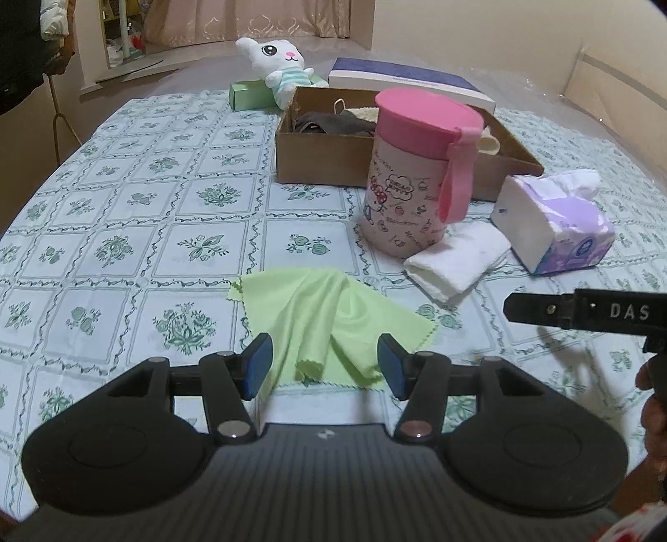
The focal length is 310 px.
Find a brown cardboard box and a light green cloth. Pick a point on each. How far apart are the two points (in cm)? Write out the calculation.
Brown cardboard box: pixel (307, 159), depth ≈ 32.6 cm
Light green cloth: pixel (325, 320), depth ≈ 21.1 cm
Difference across the image ≈ 15.5 cm
Depth difference = 32.6 - 21.1 = 11.5 cm
Distance = sqrt(difference across the image^2 + depth difference^2) = sqrt(15.5^2 + 11.5^2) = 19.3 cm
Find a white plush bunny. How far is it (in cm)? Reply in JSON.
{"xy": [276, 61], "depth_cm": 46.1}
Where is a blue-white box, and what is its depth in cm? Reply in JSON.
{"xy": [362, 74], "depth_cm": 55.3}
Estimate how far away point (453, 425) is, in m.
0.17
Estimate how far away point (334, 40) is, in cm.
151.0
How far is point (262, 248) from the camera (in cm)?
27.7
